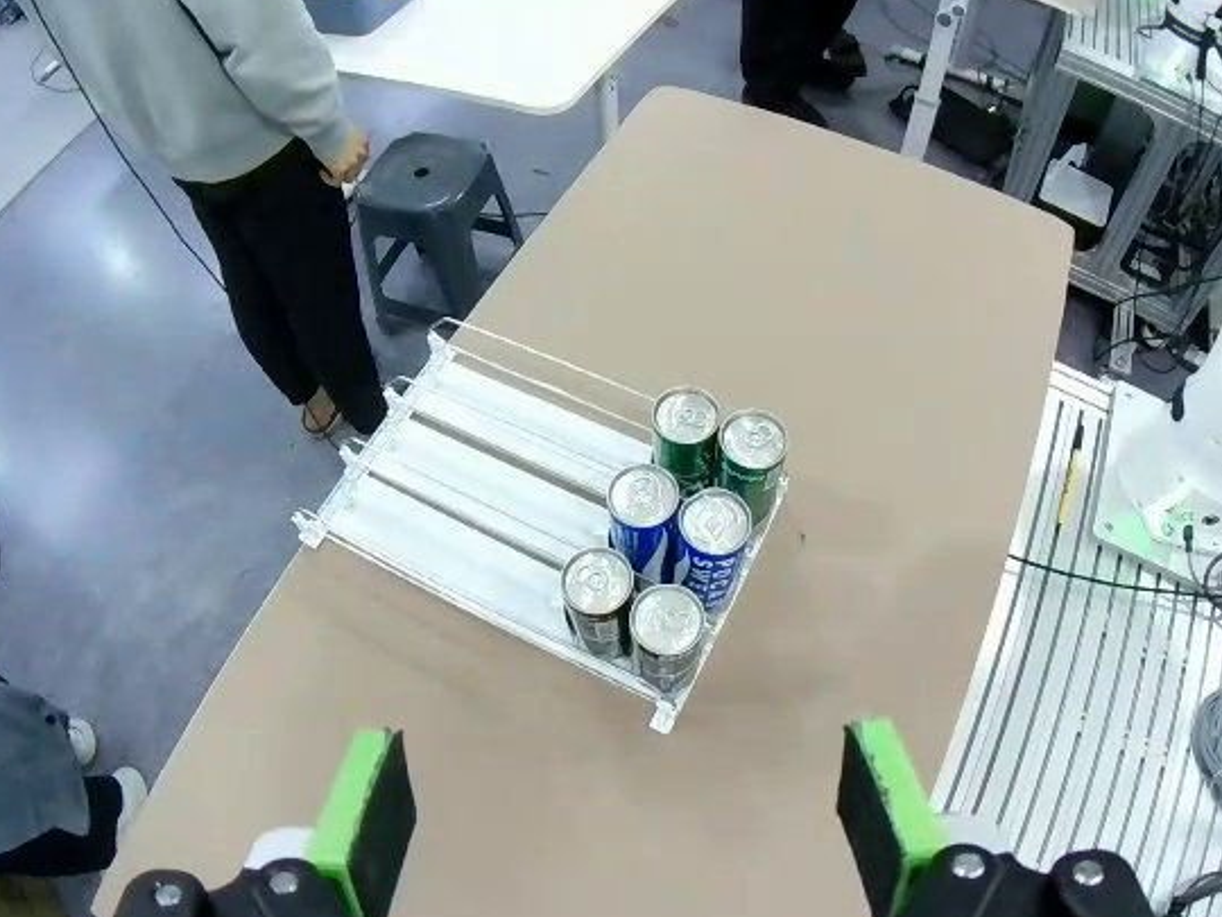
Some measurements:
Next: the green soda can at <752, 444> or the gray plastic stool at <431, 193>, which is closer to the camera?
green soda can

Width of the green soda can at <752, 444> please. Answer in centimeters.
5

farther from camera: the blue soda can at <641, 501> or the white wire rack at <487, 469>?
white wire rack

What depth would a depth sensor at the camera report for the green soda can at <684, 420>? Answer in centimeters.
61

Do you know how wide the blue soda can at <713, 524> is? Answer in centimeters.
4

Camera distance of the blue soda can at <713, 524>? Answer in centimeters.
57

